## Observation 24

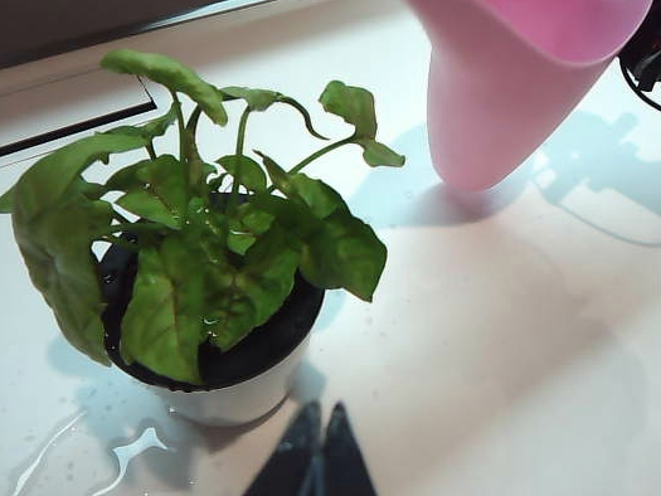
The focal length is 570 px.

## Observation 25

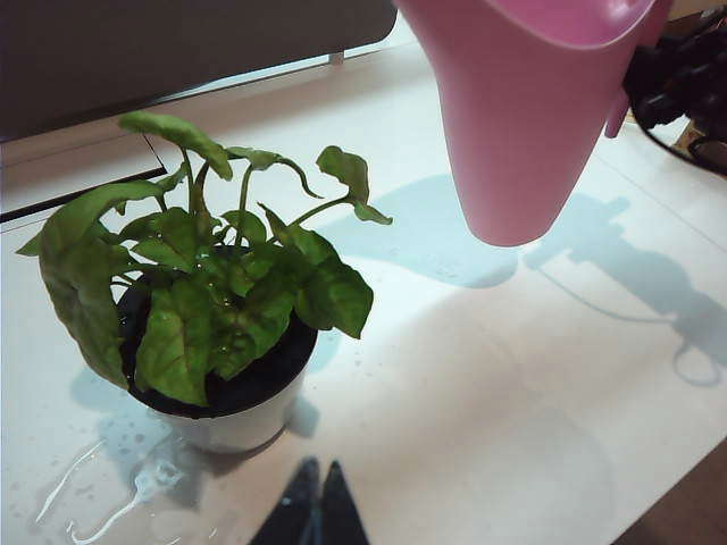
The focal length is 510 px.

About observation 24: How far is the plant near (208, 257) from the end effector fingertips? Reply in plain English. That's about 17.6 cm.
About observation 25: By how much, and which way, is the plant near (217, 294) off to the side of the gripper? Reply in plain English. About 7.2 cm to the left.
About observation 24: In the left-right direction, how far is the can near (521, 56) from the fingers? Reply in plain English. 9.7 cm to the right, approximately.
